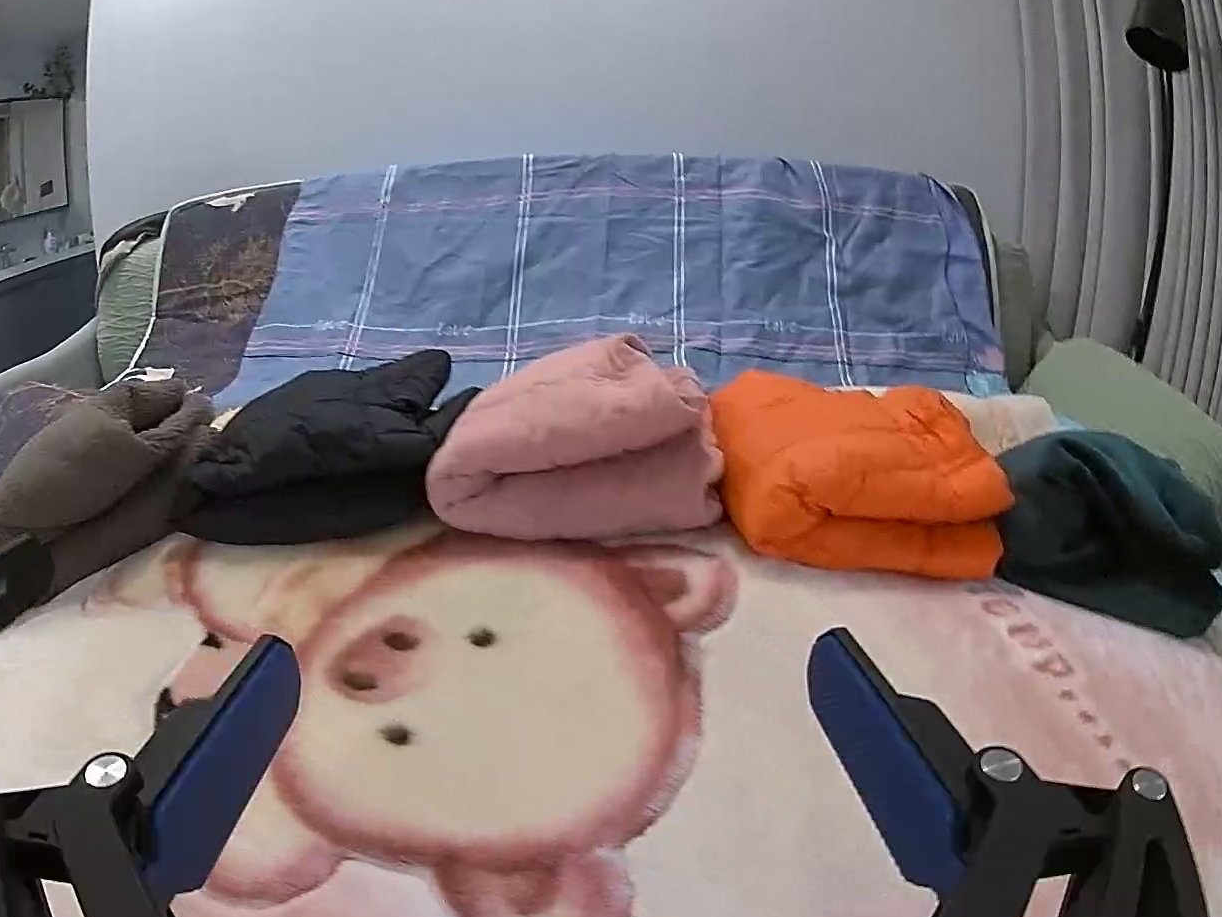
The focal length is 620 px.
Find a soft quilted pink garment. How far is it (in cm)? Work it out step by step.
Location: (597, 441)
Edge pixels: (435, 454), (711, 426)
Size in the image = √((711 - 435)² + (454 - 426)²) = 277 px
Actual size ≈ 22.8 cm
Distance from the camera = focal length × actual size / size in the image = 620 × 22.8 / 277 = 51.0 cm
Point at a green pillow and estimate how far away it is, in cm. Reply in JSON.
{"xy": [1080, 369], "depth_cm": 89.1}
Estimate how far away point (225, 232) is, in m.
1.279
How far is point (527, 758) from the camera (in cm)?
31.4
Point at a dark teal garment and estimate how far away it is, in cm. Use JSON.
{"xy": [1075, 482], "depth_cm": 35.7}
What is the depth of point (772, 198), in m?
1.145
